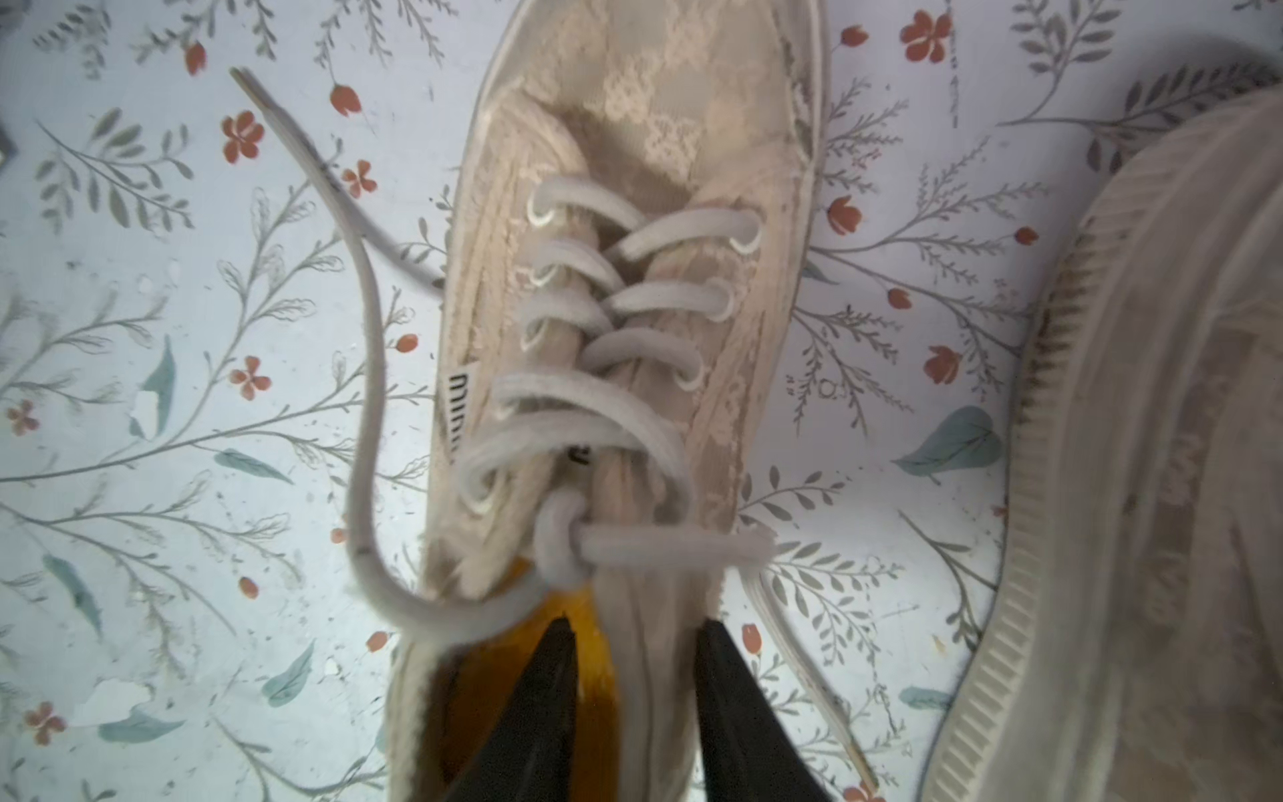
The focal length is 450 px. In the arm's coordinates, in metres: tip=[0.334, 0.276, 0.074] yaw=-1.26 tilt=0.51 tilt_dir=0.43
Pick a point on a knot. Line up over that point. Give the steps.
Knot: at (554, 524)
Where the gripper would land: (638, 648)
Error right in the picture ~ -0.013 m
Error up in the picture ~ 0.029 m
Picture right, in the arm's axes = (cos(yaw), sin(yaw)) = (cos(-1.26), sin(-1.26)) = (0.306, -0.952)
Picture up, in the arm's axes = (-sin(yaw), cos(yaw)) = (0.952, 0.306)
Move = error right * picture right + error up * picture up = -0.013 * (0.306, -0.952) + 0.029 * (0.952, 0.306) = (0.024, 0.021) m
New position = tip + move = (0.334, 0.276) + (0.024, 0.021) = (0.358, 0.297) m
Length of the move = sqrt(0.024**2 + 0.021**2) = 0.032 m
Lined up to begin with (within 0.02 m)? 0.032 >= 0.02, so no
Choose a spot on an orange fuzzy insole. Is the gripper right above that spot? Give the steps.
Orange fuzzy insole: at (465, 711)
Where the gripper would land: (638, 648)
Error right in the picture ~ -0.033 m
Error up in the picture ~ -0.009 m
Picture right, in the arm's axes = (cos(yaw), sin(yaw)) = (cos(-1.26), sin(-1.26)) = (0.306, -0.952)
Picture up, in the arm's axes = (-sin(yaw), cos(yaw)) = (0.952, 0.306)
Move = error right * picture right + error up * picture up = -0.033 * (0.306, -0.952) + (-0.009) * (0.952, 0.306) = (-0.019, 0.029) m
New position = tip + move = (0.334, 0.276) + (-0.019, 0.029) = (0.315, 0.305) m
Length of the move = sqrt((-0.019)**2 + 0.029**2) = 0.035 m
Lined up (within 0.02 m)? 0.035 >= 0.02, so no
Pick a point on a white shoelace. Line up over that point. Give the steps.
White shoelace: at (608, 419)
Where the gripper would land: (638, 648)
Error right in the picture ~ -0.004 m
Error up in the picture ~ 0.045 m
Picture right, in the arm's axes = (cos(yaw), sin(yaw)) = (cos(-1.26), sin(-1.26)) = (0.306, -0.952)
Picture up, in the arm's axes = (-sin(yaw), cos(yaw)) = (0.952, 0.306)
Move = error right * picture right + error up * picture up = -0.004 * (0.306, -0.952) + 0.045 * (0.952, 0.306) = (0.042, 0.018) m
New position = tip + move = (0.334, 0.276) + (0.042, 0.018) = (0.376, 0.294) m
Length of the move = sqrt(0.042**2 + 0.018**2) = 0.046 m
Lined up to begin with (within 0.02 m)? 0.046 >= 0.02, so no
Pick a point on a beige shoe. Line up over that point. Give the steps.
Beige shoe: at (1120, 697)
Where the gripper would land: (638, 648)
Error right in the picture ~ 0.110 m
Error up in the picture ~ -0.014 m
Picture right, in the arm's axes = (cos(yaw), sin(yaw)) = (cos(-1.26), sin(-1.26)) = (0.306, -0.952)
Picture up, in the arm's axes = (-sin(yaw), cos(yaw)) = (0.952, 0.306)
Move = error right * picture right + error up * picture up = 0.110 * (0.306, -0.952) + (-0.014) * (0.952, 0.306) = (0.020, -0.109) m
New position = tip + move = (0.334, 0.276) + (0.020, -0.109) = (0.354, 0.167) m
Length of the move = sqrt(0.020**2 + (-0.109)**2) = 0.111 m
Lined up to begin with (within 0.02 m)? 0.111 >= 0.02, so no
